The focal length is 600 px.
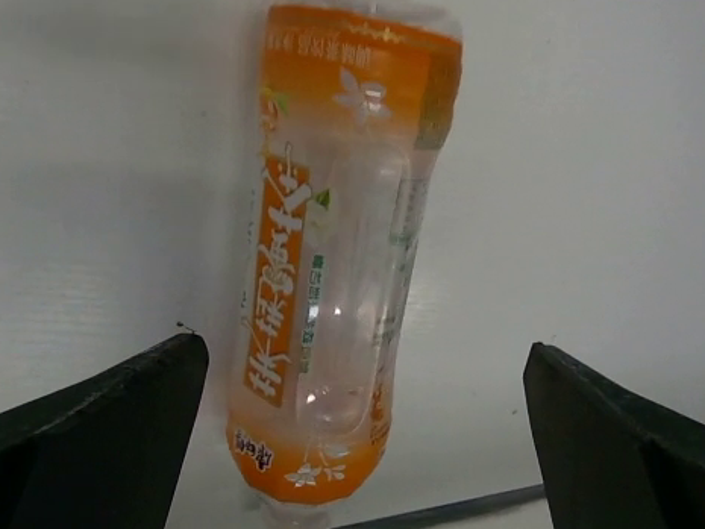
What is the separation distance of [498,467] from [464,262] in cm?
14.6

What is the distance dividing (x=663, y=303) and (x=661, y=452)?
34.1cm

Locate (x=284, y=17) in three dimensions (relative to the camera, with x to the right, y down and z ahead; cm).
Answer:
(-1.9, -7.1, 17.5)

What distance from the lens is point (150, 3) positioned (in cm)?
19.8

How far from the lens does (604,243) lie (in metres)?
0.331

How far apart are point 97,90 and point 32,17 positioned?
1.02 inches

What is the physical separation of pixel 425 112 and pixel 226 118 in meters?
0.079

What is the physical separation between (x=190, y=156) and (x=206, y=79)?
2.8 cm

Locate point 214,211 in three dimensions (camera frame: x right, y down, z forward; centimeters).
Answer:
(-5.2, -2.0, 22.9)

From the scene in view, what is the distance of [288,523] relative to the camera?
0.803 ft

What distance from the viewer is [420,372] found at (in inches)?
11.89

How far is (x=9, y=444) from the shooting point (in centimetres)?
8.0

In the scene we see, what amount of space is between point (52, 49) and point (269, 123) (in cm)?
7.1

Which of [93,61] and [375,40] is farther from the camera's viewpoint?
[93,61]

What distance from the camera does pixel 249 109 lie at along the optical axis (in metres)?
0.222

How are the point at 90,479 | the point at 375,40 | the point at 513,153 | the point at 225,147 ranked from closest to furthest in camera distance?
1. the point at 90,479
2. the point at 375,40
3. the point at 225,147
4. the point at 513,153

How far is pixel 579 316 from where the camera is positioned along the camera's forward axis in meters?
0.343

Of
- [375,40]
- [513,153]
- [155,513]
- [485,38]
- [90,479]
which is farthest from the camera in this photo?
[513,153]

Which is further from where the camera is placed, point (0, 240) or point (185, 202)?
point (185, 202)

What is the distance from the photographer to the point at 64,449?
0.290 feet

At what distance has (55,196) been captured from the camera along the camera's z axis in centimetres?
20.4

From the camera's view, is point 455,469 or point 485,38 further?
point 455,469

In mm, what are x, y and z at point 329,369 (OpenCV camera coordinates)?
(-7, 35, 201)
